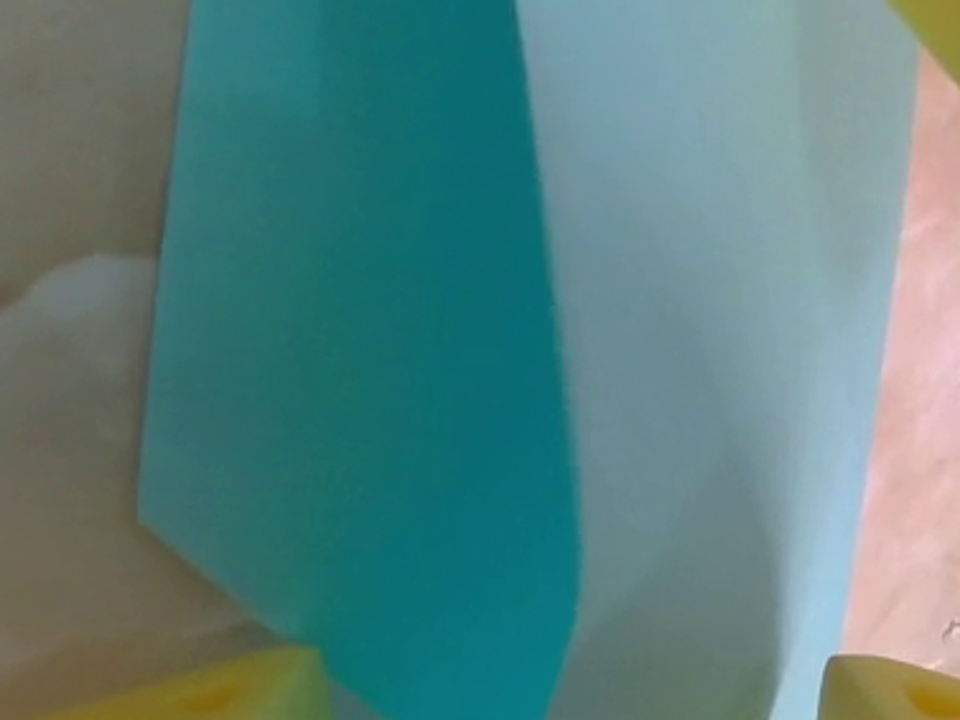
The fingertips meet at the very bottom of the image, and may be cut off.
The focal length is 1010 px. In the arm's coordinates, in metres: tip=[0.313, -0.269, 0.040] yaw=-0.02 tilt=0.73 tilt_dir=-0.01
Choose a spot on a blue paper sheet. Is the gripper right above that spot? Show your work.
Blue paper sheet: at (360, 459)
Where the gripper would land: (430, 576)
Error right in the image ≈ -0.006 m
Error up in the image ≈ 0.018 m
Image right, in the arm's axes = (cos(yaw), sin(yaw)) = (cos(-0.02), sin(-0.02)) = (1.000, -0.020)
Image up, in the arm's axes = (-sin(yaw), cos(yaw)) = (0.020, 1.000)
Move = error right * image right + error up * image up = -0.006 * (1.000, -0.020) + 0.018 * (0.020, 1.000) = (-0.006, 0.018) m
Goal = tip + move = (0.313, -0.269) + (-0.006, 0.018) = (0.307, -0.251) m
Distance to move = sqrt((-0.006)^2 + 0.018^2) = 0.019 m
Lined up (within 0.02 m)? 0.019 < 0.02, so yes
